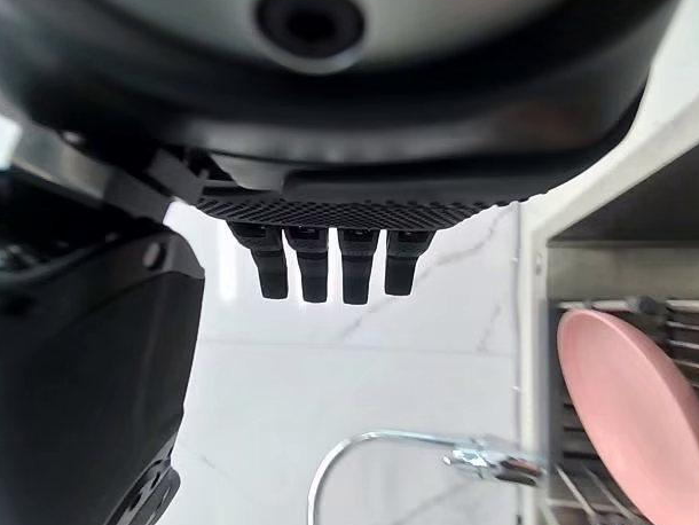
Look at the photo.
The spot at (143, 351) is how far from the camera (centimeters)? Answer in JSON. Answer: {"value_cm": 6}
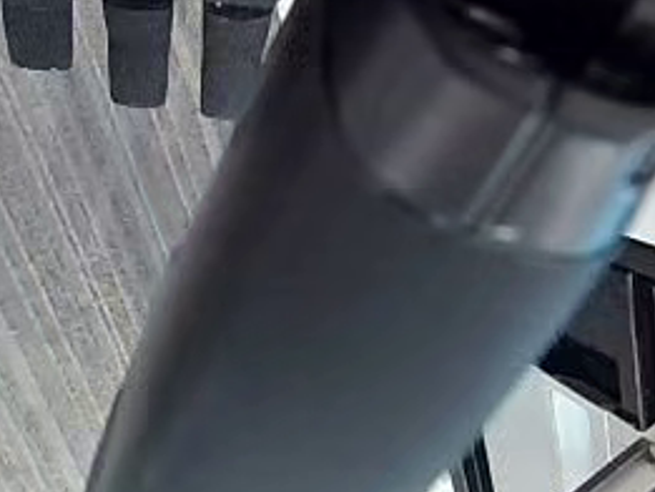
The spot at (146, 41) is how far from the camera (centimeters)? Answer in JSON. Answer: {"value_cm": 14}
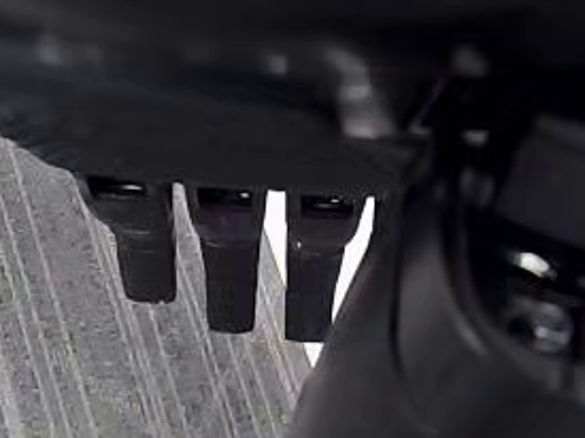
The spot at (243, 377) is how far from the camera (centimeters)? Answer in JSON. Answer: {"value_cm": 66}
